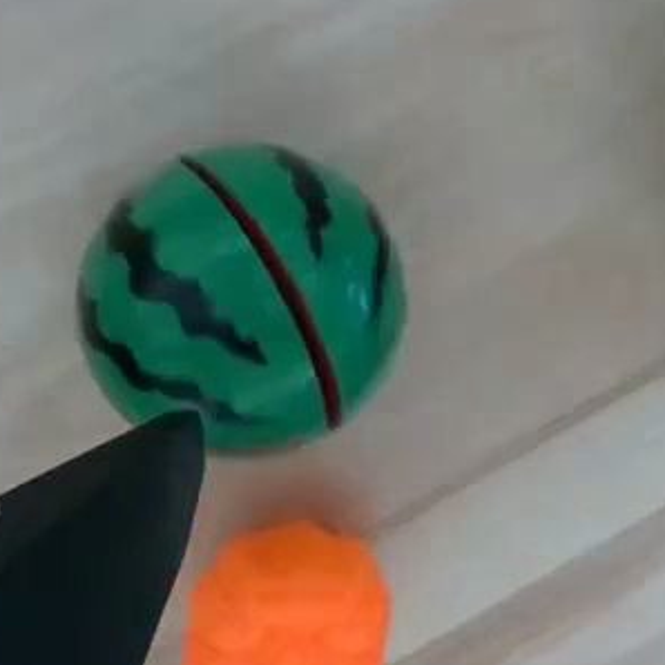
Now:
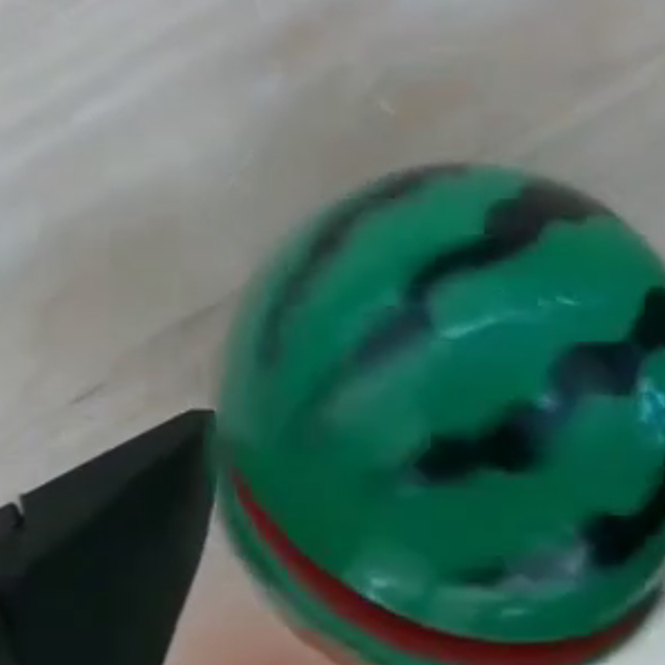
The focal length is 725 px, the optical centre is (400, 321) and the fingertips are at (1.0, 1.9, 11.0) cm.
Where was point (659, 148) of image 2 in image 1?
[546, 97]
